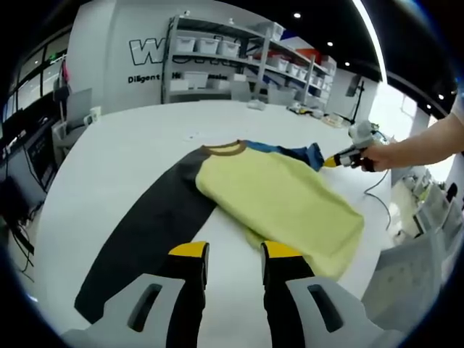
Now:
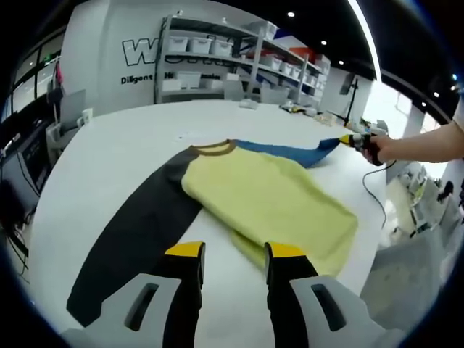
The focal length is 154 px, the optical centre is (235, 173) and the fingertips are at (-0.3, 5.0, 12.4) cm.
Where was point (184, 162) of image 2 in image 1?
[197, 161]
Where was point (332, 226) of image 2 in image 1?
[339, 226]
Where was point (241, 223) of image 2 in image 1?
[255, 222]
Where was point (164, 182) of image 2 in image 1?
[178, 181]
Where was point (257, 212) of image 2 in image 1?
[268, 211]
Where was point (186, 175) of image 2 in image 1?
[200, 175]
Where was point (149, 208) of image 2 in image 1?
[163, 206]
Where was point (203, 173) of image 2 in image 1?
[216, 173]
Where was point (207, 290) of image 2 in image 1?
[218, 288]
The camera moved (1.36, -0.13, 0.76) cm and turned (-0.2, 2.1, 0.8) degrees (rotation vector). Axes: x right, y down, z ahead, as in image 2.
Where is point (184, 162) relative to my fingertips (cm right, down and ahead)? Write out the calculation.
Same point in image 1: (197, 161)
Lens distortion: small
Corrected for the turn = (197, 161) rotated by (0.2, -2.1, -0.8) degrees = (191, 161)
Shift in x = 191 - 184 = 7 px, too small to triangulate
Estimated depth: about 32.8 cm
Right of the camera: about -11.2 cm
Down from the camera: about -2.6 cm
Offset = (right, down, depth) - fingertips = (-11.2, -2.6, 32.8) - (-0.3, 5.0, 12.4) = (-10.9, -7.6, 20.4) cm
Between the fingers? no
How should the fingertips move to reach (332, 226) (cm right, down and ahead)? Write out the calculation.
Same point in image 1: (339, 226)
Lens distortion: too large to triangulate
Estimated depth: about 24.7 cm
Right of the camera: about 19.2 cm
Down from the camera: about 10.4 cm
Offset = (right, down, depth) - fingertips = (19.2, 10.4, 24.7) - (-0.3, 5.0, 12.4) = (19.5, 5.4, 12.3) cm
Between the fingers? no
